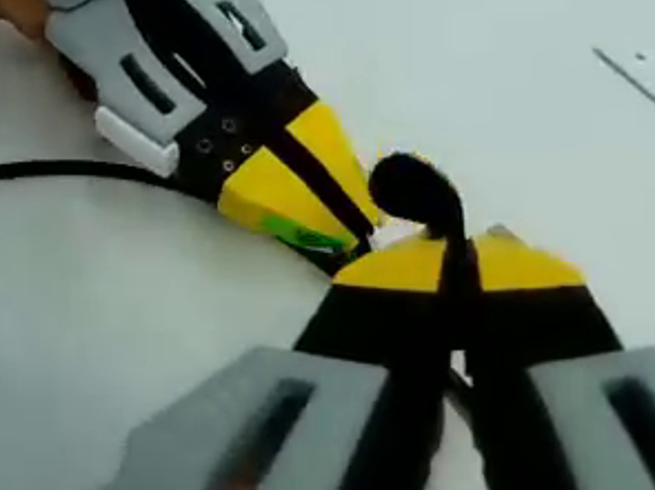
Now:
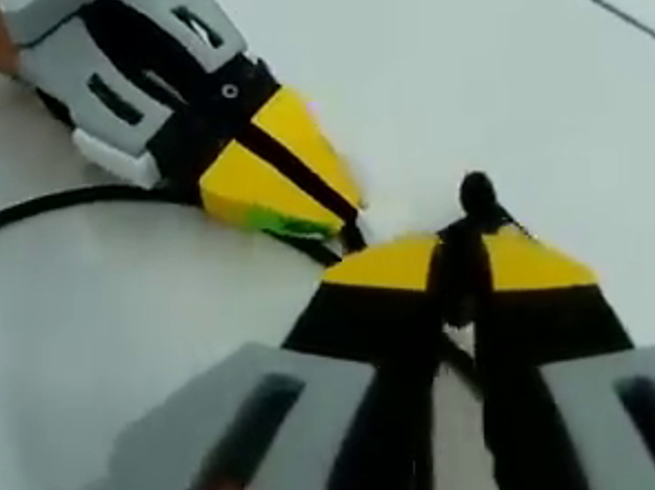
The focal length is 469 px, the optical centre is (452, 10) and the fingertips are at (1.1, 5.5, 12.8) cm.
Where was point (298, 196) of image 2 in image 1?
[318, 209]
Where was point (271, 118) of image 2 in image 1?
[306, 130]
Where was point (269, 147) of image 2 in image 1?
[300, 158]
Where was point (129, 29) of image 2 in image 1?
[171, 15]
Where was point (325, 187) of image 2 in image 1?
[348, 204]
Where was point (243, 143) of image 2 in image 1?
[272, 149]
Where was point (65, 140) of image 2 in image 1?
[79, 111]
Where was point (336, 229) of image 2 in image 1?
[350, 246]
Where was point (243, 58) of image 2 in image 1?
[282, 64]
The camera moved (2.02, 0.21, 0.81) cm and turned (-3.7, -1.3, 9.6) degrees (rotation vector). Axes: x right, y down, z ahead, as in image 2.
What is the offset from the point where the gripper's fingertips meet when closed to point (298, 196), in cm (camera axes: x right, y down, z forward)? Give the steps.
Same point in image 1: (318, 209)
Lens distortion: too large to triangulate
Depth by eye ≈ 13.5 cm
Right of the camera ≈ -4.9 cm
Down from the camera ≈ 5.9 cm
From the fingertips = (right, down, depth) − fingertips = (-4.9, 5.9, 13.5) − (1.1, 5.5, 12.8) = (-6.0, 0.4, 0.7) cm
Between the fingers? no
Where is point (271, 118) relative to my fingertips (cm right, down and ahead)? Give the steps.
Same point in image 1: (306, 130)
Lens distortion: too large to triangulate
Depth by eye ≈ 14.5 cm
Right of the camera ≈ -6.0 cm
Down from the camera ≈ 3.6 cm
From the fingertips = (right, down, depth) − fingertips = (-6.0, 3.6, 14.5) − (1.1, 5.5, 12.8) = (-7.1, -1.9, 1.7) cm
Between the fingers? no
